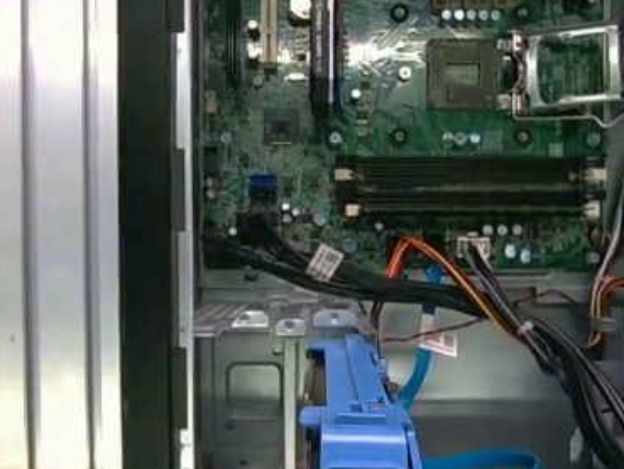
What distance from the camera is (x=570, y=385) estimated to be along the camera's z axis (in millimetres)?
331

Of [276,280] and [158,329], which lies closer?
[158,329]

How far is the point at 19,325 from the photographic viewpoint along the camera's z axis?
42.8cm

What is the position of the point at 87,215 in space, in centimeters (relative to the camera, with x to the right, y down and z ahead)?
(-14.3, -1.2, 42.8)

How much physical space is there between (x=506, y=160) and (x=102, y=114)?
253mm

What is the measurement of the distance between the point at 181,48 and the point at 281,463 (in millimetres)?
272

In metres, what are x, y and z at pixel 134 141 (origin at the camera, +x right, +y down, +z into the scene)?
(-0.066, -0.034, 0.251)

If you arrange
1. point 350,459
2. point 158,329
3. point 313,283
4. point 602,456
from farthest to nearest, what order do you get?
point 313,283 > point 602,456 > point 158,329 > point 350,459

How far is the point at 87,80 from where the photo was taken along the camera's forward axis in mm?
430

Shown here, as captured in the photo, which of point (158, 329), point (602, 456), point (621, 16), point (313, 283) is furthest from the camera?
point (621, 16)

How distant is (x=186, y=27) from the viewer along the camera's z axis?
0.260 metres

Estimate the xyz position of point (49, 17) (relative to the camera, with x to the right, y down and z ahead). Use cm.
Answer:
(-16.7, -13.8, 43.1)

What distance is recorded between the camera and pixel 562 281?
41.2 cm

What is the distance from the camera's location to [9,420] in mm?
426

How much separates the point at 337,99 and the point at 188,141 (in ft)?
0.558

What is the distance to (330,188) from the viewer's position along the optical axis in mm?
407

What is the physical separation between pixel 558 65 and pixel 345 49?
129 millimetres

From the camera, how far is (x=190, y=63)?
0.264m

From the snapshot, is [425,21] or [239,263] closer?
[239,263]

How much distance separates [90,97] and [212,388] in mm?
200

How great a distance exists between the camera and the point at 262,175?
403 millimetres

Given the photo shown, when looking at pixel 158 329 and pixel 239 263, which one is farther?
pixel 239 263

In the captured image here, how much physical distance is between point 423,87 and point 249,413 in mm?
229
